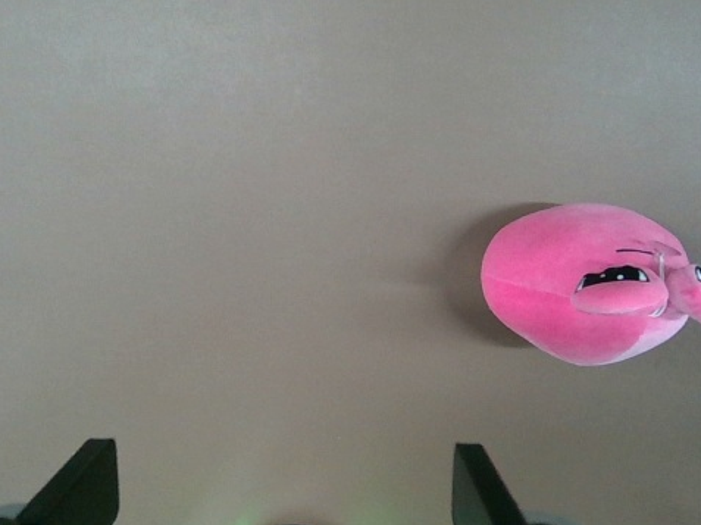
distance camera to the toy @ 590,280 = 17in
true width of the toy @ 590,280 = 6in
